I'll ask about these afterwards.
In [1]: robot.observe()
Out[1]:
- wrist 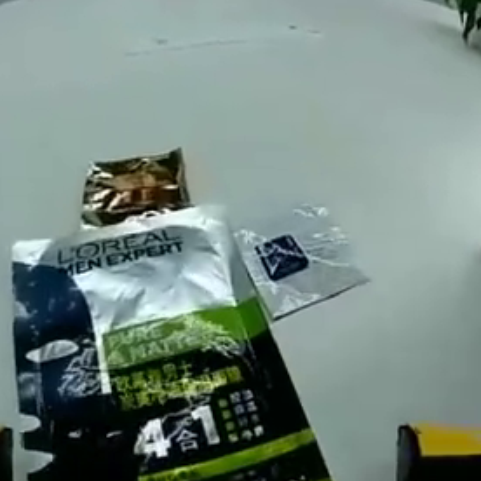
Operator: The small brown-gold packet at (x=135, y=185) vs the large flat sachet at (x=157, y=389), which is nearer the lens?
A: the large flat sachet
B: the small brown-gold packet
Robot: A
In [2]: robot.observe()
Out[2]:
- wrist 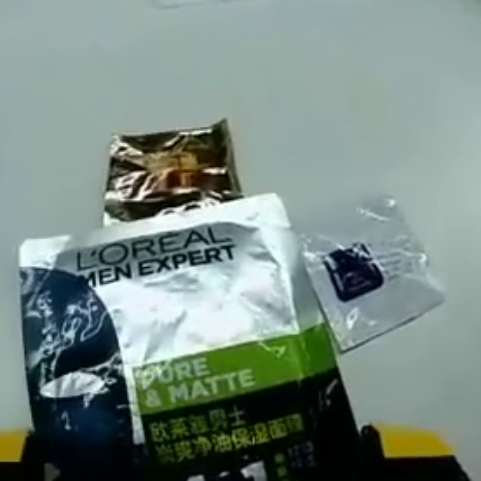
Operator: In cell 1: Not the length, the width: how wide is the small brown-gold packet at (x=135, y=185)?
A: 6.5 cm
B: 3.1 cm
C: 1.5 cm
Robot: A
